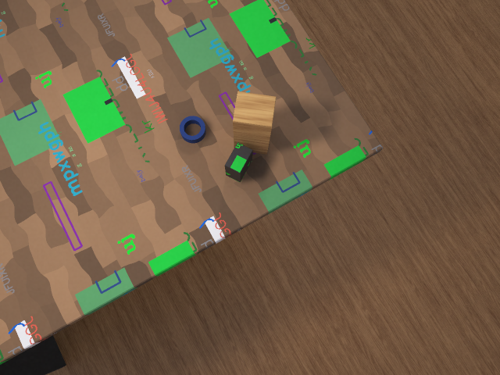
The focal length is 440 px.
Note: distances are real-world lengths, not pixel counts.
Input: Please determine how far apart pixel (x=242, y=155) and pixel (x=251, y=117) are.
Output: About 8.8 cm.
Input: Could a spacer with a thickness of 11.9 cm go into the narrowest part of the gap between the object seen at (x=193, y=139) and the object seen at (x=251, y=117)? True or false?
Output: False.
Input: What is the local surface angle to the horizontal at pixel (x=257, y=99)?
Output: About 0°.
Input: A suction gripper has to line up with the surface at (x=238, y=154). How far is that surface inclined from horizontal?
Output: About 0°.
